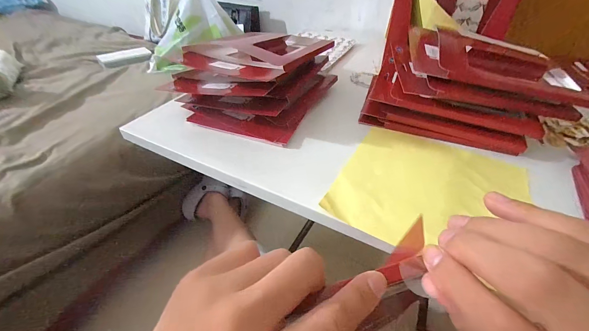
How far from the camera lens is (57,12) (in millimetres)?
1405

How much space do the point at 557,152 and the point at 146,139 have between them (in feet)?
2.019

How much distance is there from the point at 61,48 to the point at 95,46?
10.9 centimetres

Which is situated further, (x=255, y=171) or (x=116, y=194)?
(x=116, y=194)

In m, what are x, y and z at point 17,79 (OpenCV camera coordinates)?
(-0.806, -0.249, 0.740)

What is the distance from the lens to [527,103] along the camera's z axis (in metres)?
0.355

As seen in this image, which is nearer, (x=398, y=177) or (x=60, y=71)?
(x=398, y=177)

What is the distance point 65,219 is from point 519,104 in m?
0.817

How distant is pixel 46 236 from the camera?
49.0 cm

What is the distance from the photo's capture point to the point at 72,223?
52.6 cm

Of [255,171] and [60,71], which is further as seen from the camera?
[60,71]

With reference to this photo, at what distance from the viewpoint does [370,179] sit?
1.073 feet

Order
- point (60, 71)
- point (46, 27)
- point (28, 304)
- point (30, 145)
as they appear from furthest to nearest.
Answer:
point (46, 27), point (60, 71), point (30, 145), point (28, 304)

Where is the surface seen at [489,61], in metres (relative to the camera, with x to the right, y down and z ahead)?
(0.321, -0.171, 0.418)

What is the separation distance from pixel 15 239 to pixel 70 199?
98mm

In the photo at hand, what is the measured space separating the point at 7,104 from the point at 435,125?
3.316 feet

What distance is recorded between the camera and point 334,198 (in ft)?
0.986

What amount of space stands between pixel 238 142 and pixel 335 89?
247mm

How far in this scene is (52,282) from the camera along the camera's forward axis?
1.592 feet

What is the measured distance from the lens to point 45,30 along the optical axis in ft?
3.578

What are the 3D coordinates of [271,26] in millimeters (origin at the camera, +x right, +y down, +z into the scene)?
(-85, -524, 961)

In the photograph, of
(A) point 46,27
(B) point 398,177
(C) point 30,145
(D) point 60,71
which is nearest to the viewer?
(B) point 398,177

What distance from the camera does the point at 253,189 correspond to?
322 mm
